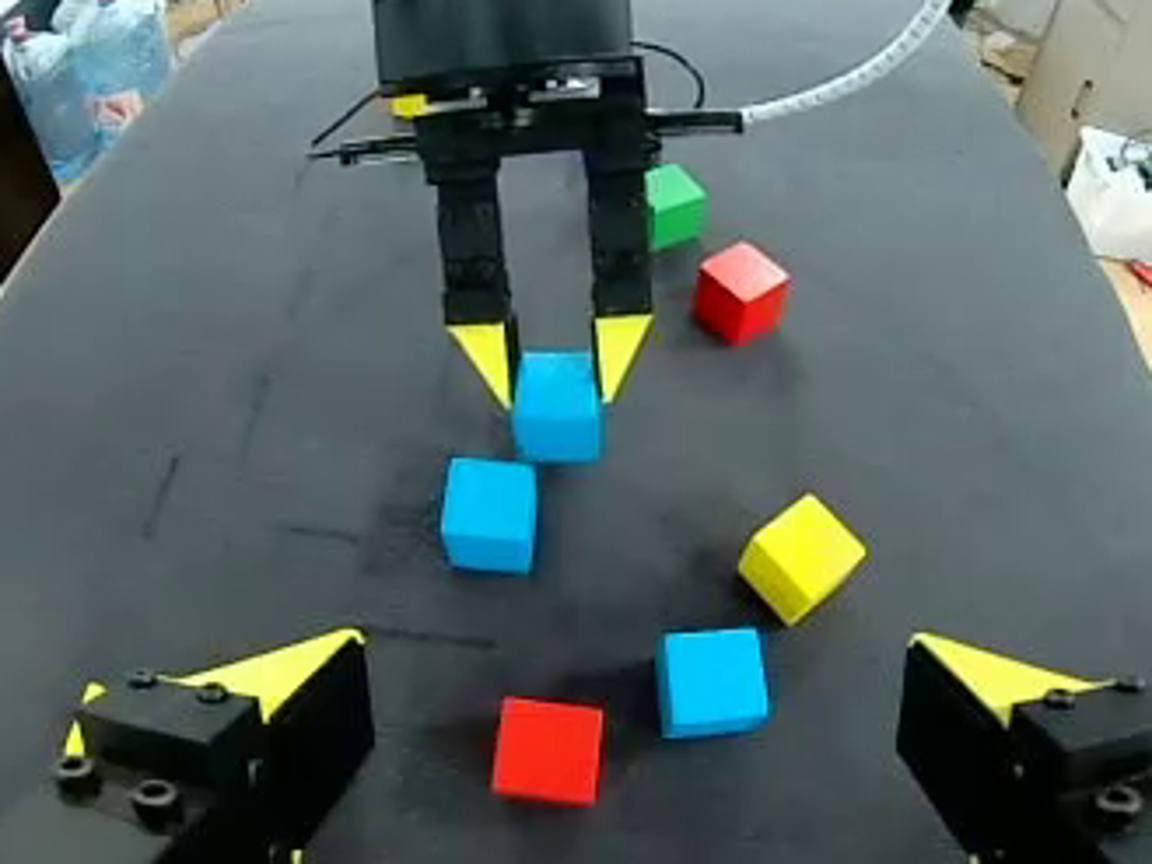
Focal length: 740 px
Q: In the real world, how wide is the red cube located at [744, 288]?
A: about 4.2cm
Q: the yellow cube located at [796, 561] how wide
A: about 4.0cm
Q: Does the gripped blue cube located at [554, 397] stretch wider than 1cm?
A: yes
